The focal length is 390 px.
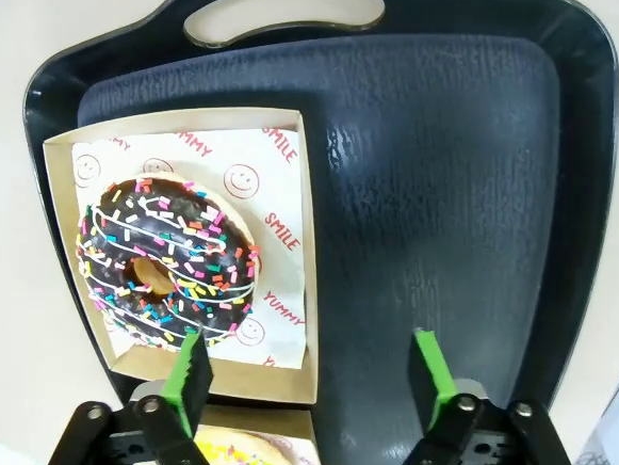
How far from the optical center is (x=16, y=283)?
25.0 centimetres

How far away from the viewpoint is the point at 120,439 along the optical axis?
0.267ft

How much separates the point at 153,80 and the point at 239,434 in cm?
21.5

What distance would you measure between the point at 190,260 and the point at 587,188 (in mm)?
183

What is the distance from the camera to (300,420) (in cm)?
22.8

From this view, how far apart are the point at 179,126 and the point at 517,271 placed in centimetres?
17.9

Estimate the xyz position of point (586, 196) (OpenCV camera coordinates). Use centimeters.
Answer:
(12.9, -1.7, 14.7)

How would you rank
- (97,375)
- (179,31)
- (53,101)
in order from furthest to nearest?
(97,375) > (53,101) > (179,31)

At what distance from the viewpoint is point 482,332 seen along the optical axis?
19.9 cm

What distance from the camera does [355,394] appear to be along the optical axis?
0.229 m

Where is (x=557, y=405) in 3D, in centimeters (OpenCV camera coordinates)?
(18.2, 12.5, 22.0)

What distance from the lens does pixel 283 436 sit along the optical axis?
216 mm

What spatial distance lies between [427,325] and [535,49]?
151mm

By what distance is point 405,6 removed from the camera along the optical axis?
0.440 feet

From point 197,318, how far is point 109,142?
9.5cm

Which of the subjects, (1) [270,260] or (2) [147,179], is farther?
(1) [270,260]

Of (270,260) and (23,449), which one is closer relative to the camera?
(270,260)

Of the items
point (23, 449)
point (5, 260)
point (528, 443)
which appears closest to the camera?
point (528, 443)

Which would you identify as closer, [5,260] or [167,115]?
[167,115]

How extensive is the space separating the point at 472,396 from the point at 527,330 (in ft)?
0.431

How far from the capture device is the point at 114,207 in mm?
152

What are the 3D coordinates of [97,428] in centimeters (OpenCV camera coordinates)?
(-5.3, 4.9, 7.8)

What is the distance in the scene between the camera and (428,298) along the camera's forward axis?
0.195m
